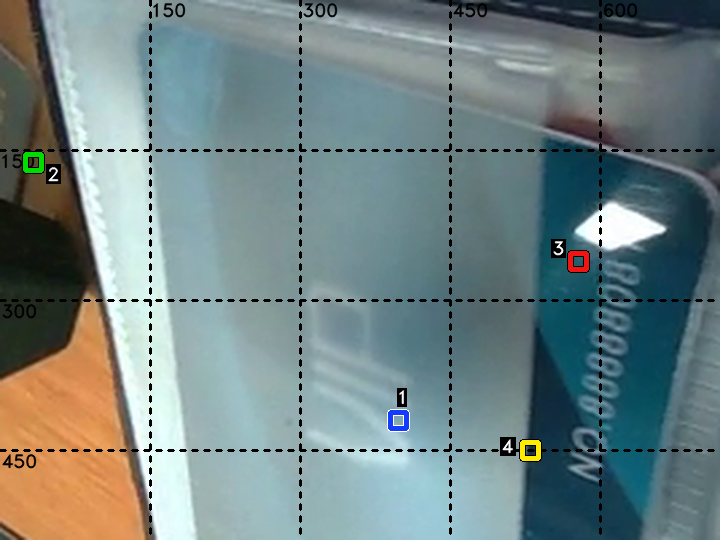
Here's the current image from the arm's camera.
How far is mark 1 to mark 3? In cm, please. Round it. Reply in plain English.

The vector from mark 1 to mark 3 has a length of 3 centimetres.

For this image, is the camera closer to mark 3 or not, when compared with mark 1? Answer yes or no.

Yes

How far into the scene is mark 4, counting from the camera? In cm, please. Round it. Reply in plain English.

In camera coordinates, mark 4 has a depth of 9 centimetres.

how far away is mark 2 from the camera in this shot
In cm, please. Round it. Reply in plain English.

The scene depth at mark 2 is 14 centimetres.

